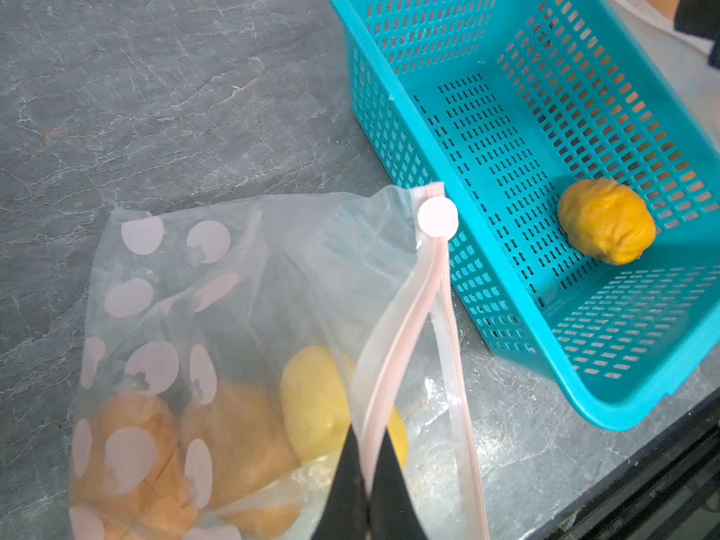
> Can you tell me which is farther away, the surface at 57,386 or the surface at 684,282?
The surface at 684,282.
> If I'm looking through this camera, how far away is the surface at 546,389?
27.6 centimetres.
> Depth to the surface at 151,17, please.
29.3 centimetres.
